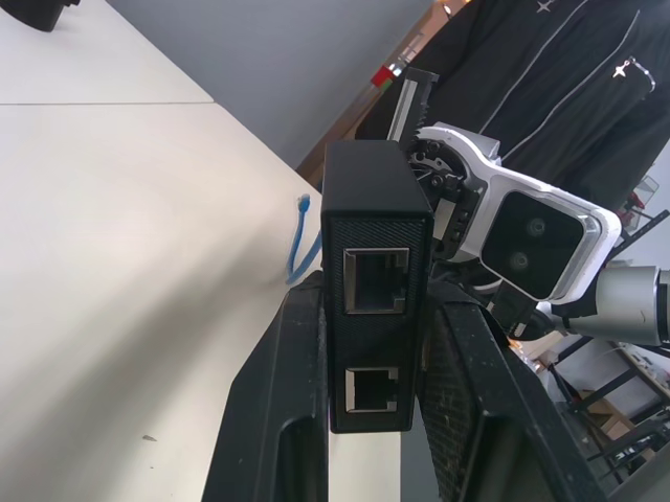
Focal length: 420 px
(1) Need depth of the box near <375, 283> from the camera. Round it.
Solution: 8 cm.
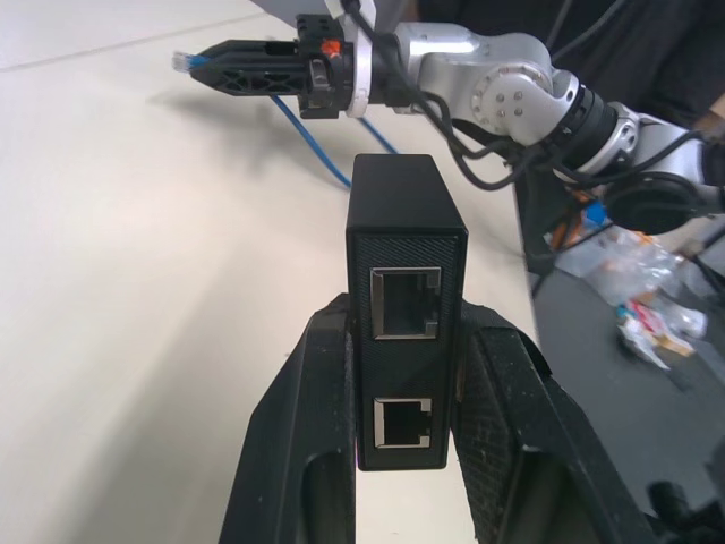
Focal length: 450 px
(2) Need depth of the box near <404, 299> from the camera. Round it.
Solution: 8 cm.
